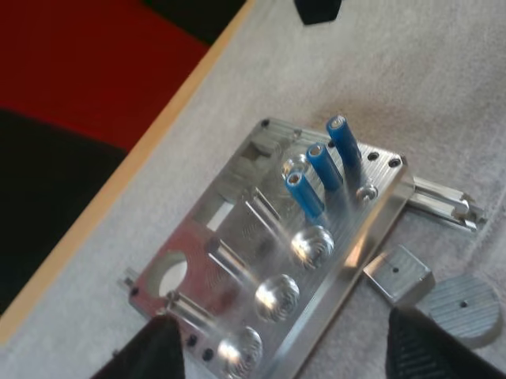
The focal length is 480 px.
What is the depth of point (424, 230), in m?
0.438
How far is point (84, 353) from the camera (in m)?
0.542
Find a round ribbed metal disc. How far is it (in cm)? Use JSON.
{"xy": [464, 307], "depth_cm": 36.0}
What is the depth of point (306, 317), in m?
0.384
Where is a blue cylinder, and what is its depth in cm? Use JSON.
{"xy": [297, 185], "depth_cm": 39.4}
